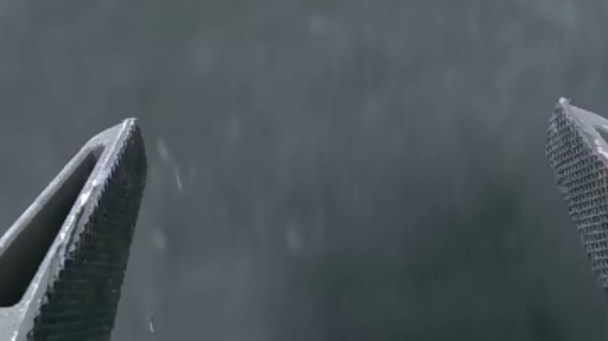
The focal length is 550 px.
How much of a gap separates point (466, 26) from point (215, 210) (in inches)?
7.65

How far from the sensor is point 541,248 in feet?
0.838

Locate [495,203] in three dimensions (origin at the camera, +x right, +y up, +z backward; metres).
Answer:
(0.095, -0.016, -0.270)

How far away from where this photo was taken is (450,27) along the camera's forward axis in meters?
0.340

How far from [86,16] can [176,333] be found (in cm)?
24.2

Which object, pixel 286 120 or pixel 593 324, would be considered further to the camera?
pixel 286 120

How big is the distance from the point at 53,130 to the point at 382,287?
0.209 m

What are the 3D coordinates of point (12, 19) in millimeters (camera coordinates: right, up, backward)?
(-208, 108, -382)

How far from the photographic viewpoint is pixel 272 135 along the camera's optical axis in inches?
11.93

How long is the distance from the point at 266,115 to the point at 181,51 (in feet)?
0.265

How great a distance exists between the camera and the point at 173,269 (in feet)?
0.860

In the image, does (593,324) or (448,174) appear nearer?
(593,324)

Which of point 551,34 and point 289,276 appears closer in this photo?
point 289,276

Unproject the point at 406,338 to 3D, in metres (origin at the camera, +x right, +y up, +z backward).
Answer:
(0.044, -0.072, -0.237)

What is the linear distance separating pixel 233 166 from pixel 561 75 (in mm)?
195

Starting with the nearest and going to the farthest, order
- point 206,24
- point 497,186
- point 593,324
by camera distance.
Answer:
1. point 593,324
2. point 497,186
3. point 206,24

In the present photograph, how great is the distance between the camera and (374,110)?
30.7 centimetres

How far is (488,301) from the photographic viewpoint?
0.800 ft

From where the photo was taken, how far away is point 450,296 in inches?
9.70

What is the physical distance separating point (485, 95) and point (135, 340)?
22.2cm

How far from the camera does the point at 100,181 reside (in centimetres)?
9.9

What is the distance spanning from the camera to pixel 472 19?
34.3 centimetres

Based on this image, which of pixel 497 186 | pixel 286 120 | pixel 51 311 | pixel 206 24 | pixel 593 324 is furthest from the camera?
pixel 206 24
